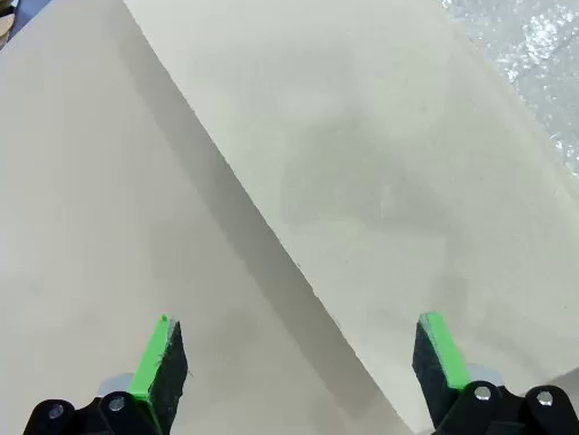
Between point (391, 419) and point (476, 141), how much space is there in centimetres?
17.4

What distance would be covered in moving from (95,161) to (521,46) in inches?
11.83

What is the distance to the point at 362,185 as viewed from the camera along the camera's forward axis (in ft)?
0.57

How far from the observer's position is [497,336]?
15.6 cm

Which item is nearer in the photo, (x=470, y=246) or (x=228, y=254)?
(x=470, y=246)

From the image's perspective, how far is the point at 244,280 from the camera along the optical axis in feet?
0.81

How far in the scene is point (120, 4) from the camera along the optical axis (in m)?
0.28

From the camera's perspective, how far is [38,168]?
0.27 meters

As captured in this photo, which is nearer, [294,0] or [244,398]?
[294,0]

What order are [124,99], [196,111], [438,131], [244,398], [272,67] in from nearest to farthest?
[438,131]
[272,67]
[196,111]
[244,398]
[124,99]

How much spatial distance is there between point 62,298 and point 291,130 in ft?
0.67

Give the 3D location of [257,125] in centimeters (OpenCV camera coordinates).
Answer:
(-1.5, -4.4, 19.5)

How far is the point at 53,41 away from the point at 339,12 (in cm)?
25.3

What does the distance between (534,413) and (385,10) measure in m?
0.15

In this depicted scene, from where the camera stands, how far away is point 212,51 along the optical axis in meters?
0.20

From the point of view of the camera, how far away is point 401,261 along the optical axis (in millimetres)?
171

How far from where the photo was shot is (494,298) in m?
0.15

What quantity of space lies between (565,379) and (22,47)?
0.49m

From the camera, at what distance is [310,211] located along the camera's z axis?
0.618 ft

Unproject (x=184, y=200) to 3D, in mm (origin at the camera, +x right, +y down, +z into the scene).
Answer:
(-67, -11, 257)

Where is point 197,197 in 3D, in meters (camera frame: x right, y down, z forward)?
(-0.057, -0.012, 0.256)

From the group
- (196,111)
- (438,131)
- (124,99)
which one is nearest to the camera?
(438,131)

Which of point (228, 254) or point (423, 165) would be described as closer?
point (423, 165)
